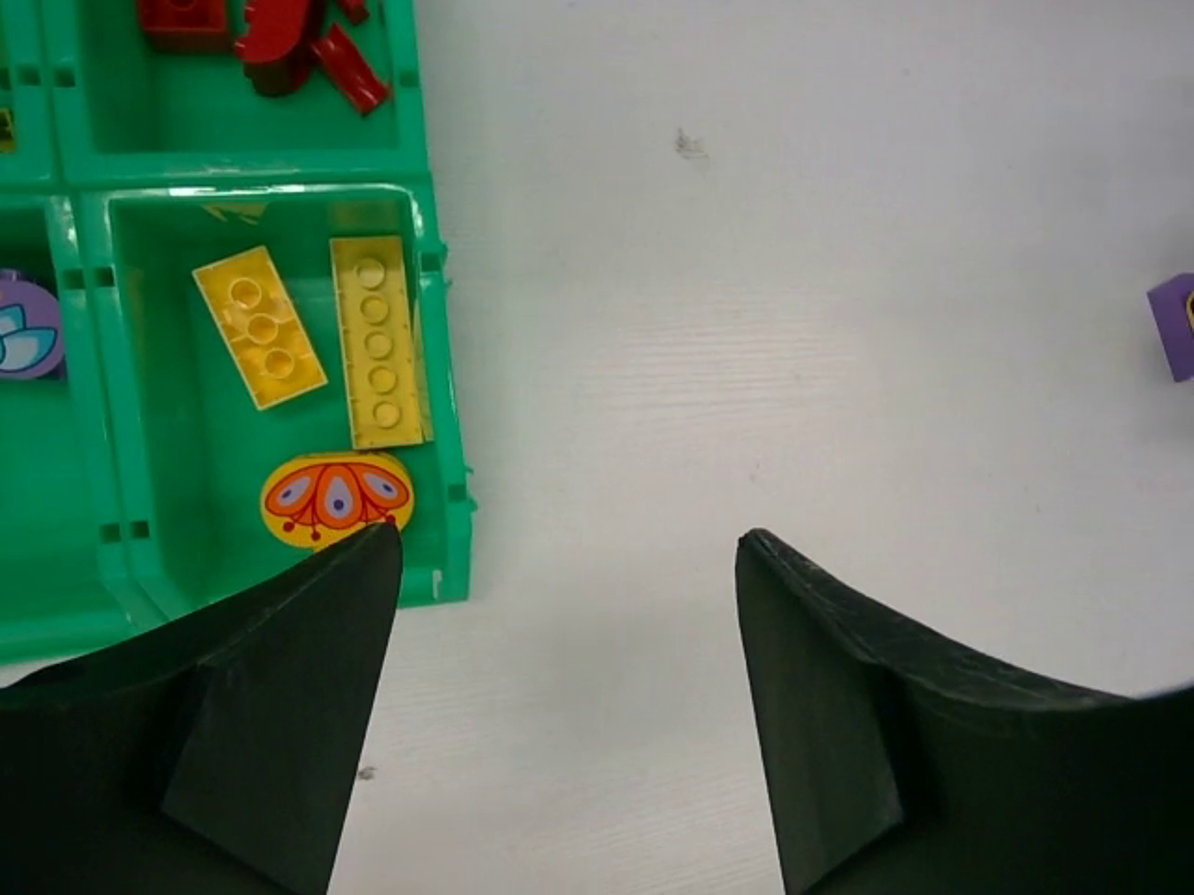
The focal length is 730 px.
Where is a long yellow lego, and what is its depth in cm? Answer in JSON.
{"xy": [250, 306], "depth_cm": 30.7}
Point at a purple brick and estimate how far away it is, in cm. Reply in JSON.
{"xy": [1163, 302], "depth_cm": 44.9}
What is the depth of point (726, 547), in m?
0.395
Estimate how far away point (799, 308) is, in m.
0.397
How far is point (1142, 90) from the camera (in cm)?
44.3
